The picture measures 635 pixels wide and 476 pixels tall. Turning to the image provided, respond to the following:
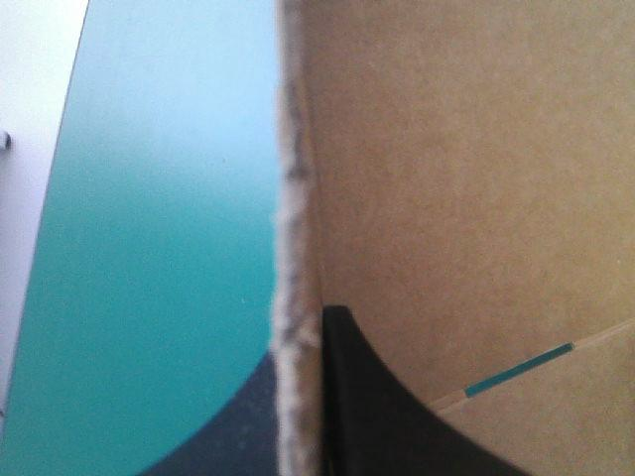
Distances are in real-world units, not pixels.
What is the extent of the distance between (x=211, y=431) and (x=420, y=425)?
2.9cm

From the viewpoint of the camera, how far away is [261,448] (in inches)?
2.51

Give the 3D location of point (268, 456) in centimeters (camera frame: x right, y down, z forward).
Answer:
(-0.6, 3.0, 6.2)

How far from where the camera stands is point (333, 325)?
103 mm

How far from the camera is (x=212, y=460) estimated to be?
6.1 cm

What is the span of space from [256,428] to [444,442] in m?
0.025

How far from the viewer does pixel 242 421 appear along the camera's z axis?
7.2 centimetres

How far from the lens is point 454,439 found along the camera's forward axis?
0.065 m

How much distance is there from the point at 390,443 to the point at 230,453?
0.81 inches

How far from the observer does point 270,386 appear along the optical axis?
82mm

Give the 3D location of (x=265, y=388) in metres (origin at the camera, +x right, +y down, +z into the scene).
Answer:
(-0.008, 0.029, 0.081)

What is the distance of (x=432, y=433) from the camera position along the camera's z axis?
67mm

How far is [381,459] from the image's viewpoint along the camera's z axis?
60 mm

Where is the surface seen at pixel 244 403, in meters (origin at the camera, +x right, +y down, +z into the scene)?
(-0.011, 0.030, 0.077)

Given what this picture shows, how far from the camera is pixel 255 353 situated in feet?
1.092
